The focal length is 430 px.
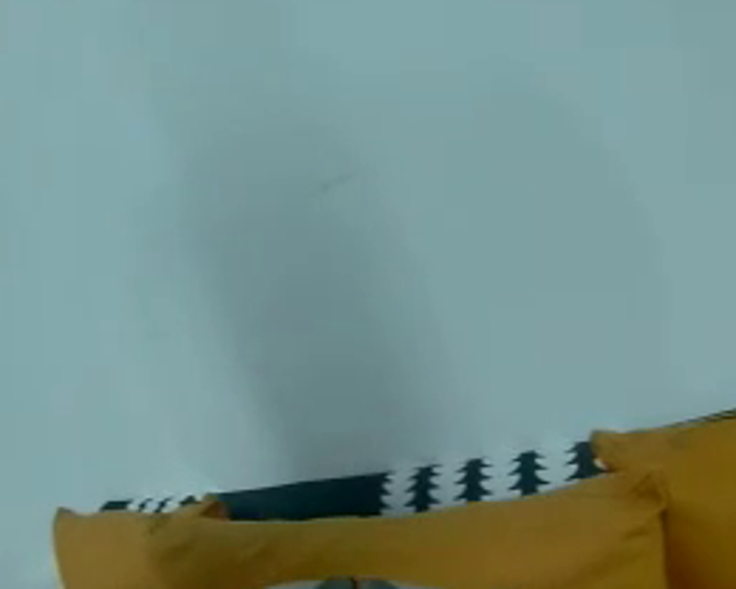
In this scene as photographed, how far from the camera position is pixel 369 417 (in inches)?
21.25

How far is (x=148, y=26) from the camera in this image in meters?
0.500

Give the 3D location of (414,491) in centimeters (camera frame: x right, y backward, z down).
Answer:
(6.0, -49.8, 24.6)

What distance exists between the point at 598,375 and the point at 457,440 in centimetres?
18.8

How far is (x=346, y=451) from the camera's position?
563 millimetres

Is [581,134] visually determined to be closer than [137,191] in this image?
Yes

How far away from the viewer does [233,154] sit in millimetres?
508

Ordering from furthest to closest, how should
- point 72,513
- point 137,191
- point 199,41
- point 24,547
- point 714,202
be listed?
1. point 24,547
2. point 72,513
3. point 137,191
4. point 199,41
5. point 714,202

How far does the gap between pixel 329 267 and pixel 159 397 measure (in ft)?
1.258

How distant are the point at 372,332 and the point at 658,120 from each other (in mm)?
379

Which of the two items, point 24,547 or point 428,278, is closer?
point 428,278

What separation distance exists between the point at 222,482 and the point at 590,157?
0.700 meters

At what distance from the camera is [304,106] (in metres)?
0.470

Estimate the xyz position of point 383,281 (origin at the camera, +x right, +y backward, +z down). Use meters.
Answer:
(0.018, -0.491, -0.015)

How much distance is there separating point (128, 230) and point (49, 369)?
0.401 m

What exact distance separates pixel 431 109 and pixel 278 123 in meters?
0.174

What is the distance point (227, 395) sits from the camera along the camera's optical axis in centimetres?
59.9

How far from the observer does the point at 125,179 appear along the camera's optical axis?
0.565 m

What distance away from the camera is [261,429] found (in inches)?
23.49

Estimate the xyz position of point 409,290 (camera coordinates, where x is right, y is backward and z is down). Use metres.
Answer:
(0.046, -0.484, -0.005)

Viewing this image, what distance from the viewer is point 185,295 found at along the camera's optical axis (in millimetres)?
580

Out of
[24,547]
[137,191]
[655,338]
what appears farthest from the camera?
[24,547]

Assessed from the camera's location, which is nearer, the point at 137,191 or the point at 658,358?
the point at 658,358
